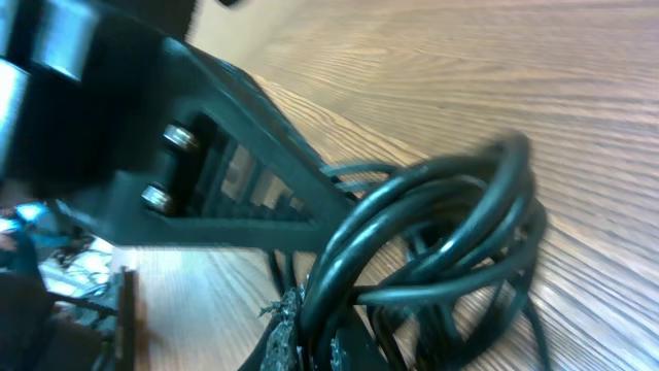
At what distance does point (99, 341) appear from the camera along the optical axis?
0.347 m

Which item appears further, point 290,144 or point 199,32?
point 199,32

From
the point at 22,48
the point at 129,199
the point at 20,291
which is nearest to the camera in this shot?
the point at 22,48

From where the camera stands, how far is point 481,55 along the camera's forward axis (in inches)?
13.82

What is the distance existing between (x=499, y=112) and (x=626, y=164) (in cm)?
10.3

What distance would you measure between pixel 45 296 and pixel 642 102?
51.7 cm

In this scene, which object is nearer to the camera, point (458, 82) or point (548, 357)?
point (548, 357)

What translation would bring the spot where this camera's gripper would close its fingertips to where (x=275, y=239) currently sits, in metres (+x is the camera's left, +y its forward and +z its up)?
(0.016, 0.014, 0.017)

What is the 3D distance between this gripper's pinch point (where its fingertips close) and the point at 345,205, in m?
0.031

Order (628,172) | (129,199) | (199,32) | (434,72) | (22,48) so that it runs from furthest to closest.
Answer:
(199,32), (434,72), (628,172), (129,199), (22,48)

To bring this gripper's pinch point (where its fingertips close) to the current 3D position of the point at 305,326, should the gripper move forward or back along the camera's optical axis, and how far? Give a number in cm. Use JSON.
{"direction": "back", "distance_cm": 2.5}

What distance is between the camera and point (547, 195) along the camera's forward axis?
22.5 centimetres

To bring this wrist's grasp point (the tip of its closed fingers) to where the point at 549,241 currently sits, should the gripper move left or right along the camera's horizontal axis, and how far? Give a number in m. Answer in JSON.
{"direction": "right", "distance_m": 0.140}

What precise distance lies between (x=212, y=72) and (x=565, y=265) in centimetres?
21.5

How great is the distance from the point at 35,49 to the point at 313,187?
7.6 centimetres

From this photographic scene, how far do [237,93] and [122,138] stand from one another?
1.39 inches

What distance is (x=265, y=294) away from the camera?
0.315m

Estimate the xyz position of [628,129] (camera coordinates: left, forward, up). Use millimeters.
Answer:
(-202, 222, 37)

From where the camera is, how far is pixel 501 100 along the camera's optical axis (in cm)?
29.8

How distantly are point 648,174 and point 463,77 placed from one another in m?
0.186

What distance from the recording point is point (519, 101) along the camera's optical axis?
11.27 inches

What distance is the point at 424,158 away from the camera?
1.009 ft

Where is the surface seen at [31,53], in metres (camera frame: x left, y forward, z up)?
(0.068, 0.076, 0.030)

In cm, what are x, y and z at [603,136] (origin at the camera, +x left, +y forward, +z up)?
(-19.1, 22.8, 3.3)

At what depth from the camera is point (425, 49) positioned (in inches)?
16.36

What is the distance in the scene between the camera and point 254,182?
11.2 cm

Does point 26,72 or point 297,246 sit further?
point 297,246
